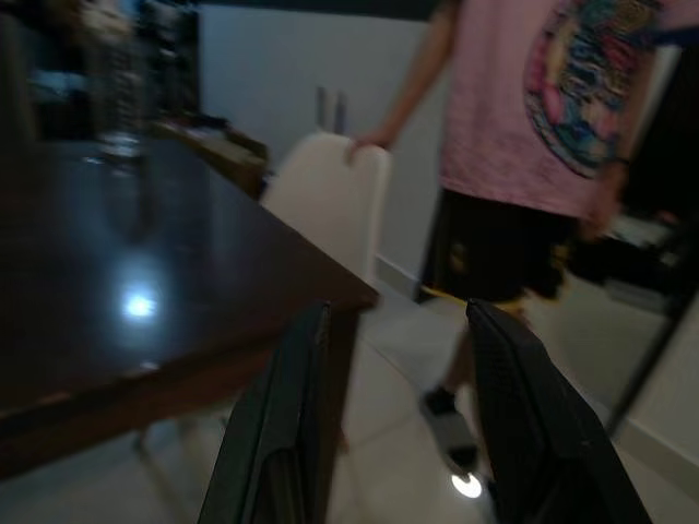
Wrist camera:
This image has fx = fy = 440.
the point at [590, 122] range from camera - 81 cm
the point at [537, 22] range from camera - 78 cm
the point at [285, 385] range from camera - 8 cm
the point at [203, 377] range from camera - 39 cm
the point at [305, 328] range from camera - 10 cm
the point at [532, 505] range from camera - 7 cm
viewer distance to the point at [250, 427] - 7 cm
